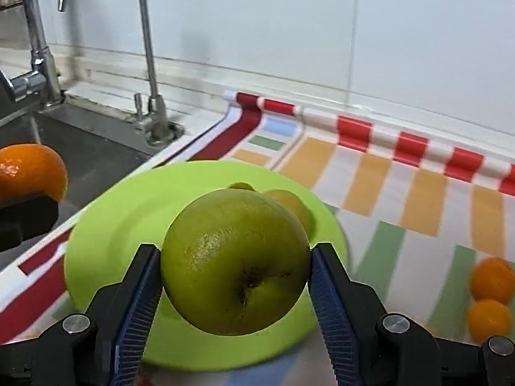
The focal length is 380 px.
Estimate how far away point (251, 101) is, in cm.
47.8
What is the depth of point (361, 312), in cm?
8.1
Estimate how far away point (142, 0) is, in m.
0.395
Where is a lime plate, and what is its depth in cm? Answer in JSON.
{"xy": [133, 214], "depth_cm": 32.4}
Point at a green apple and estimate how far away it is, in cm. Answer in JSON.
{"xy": [234, 249], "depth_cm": 10.1}
